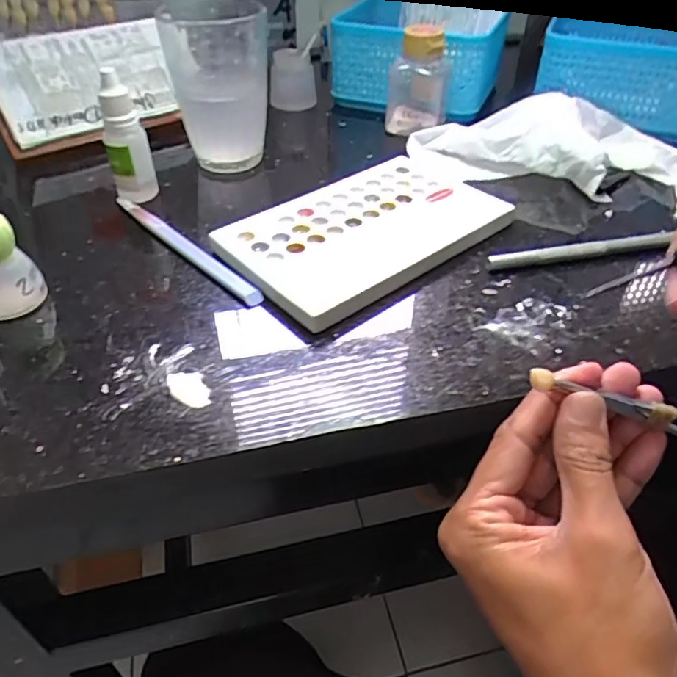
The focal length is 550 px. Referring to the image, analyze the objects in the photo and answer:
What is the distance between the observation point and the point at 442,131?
0.400 meters

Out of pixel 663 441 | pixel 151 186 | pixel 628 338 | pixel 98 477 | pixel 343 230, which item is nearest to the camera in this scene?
pixel 98 477

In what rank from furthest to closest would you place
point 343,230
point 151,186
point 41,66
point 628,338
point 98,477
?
point 41,66 > point 151,186 > point 343,230 > point 628,338 > point 98,477

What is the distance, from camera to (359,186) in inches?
13.63

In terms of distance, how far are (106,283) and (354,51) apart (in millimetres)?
290

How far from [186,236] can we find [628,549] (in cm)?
26.1

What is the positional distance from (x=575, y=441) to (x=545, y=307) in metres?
0.085

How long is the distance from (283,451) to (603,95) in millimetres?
376

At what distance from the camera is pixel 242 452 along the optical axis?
212 mm

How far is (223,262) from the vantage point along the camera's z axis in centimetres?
29.5

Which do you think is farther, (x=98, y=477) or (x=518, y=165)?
(x=518, y=165)

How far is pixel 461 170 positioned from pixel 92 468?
31.3 cm

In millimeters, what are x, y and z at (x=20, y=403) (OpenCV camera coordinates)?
(-130, 27, 227)

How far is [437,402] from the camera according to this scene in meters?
0.229

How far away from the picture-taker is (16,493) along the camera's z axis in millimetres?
198

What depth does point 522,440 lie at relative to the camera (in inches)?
8.49

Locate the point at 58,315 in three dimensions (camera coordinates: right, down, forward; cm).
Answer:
(-14.0, -1.2, 27.6)

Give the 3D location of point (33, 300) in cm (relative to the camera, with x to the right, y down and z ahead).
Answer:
(-14.9, -1.8, 27.0)

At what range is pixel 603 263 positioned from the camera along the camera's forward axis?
30.4 cm

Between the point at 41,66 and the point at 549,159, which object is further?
the point at 41,66

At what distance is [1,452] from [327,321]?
14.1cm

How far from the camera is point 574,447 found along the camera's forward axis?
0.209 metres
